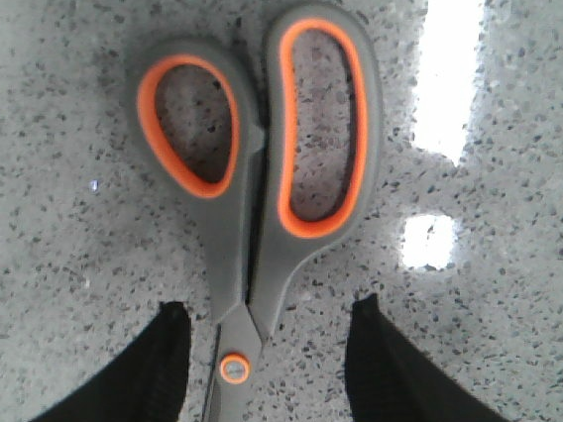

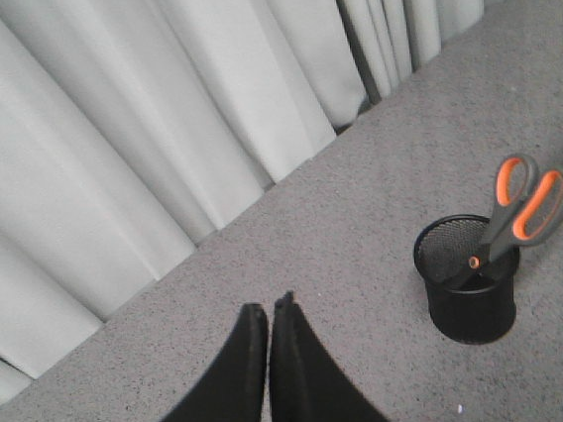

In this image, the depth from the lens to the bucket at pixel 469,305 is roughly 17.2 inches.
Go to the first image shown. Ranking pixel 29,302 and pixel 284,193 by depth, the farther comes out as pixel 29,302.
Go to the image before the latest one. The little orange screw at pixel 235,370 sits 6.8 inches from the camera.
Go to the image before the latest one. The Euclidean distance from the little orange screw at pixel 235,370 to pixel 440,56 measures 4.8 inches.
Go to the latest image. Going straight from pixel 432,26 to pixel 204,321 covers 23.1 inches.
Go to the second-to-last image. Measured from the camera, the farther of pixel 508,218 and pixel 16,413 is pixel 16,413.
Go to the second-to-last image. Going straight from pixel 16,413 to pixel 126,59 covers 5.8 inches.
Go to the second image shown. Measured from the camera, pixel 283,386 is 3.4 inches away.
